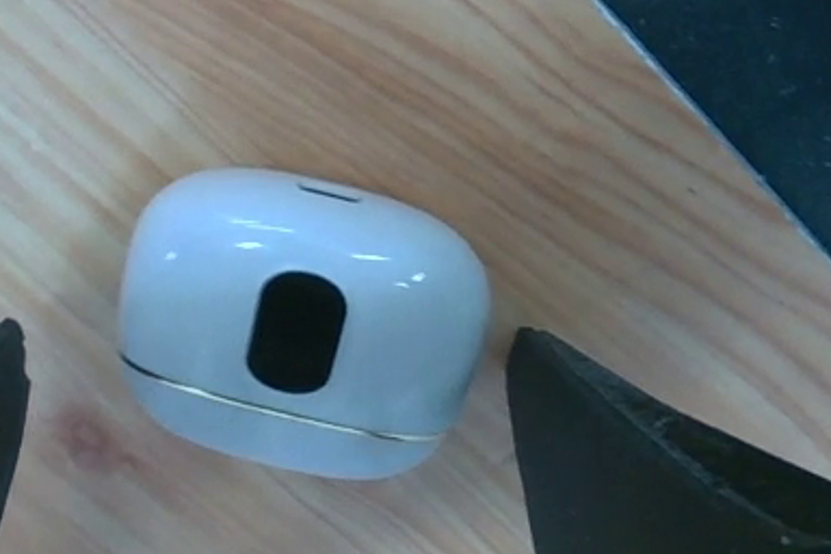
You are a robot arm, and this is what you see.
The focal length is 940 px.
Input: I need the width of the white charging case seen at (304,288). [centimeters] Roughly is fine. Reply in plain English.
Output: The estimated width of the white charging case seen at (304,288) is 5 centimeters.
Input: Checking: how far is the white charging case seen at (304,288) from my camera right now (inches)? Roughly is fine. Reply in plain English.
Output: The distance from the camera to the white charging case seen at (304,288) is 5 inches.
